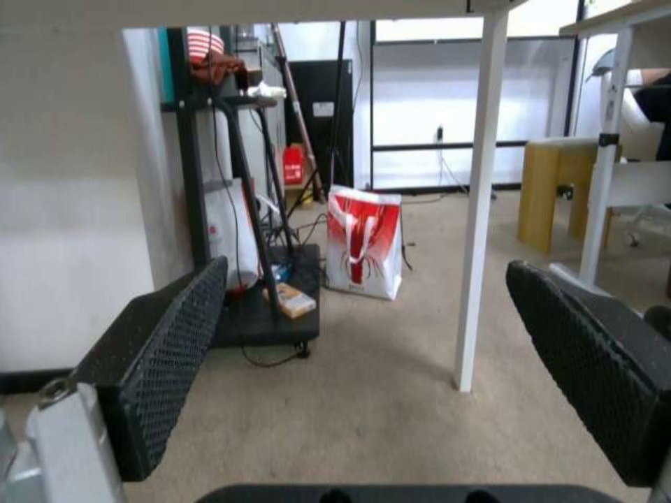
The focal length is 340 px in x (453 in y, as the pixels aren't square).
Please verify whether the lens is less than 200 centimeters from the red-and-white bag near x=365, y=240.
Yep
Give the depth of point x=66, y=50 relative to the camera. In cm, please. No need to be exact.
Close to 76 centimeters.
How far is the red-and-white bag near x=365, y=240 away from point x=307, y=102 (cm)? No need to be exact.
About 172 centimeters.
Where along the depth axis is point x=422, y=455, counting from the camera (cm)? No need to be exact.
The depth is 74 centimeters.
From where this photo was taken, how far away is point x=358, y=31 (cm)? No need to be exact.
268 centimeters from the camera.
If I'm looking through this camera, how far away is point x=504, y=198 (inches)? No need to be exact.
Approximately 110 inches.
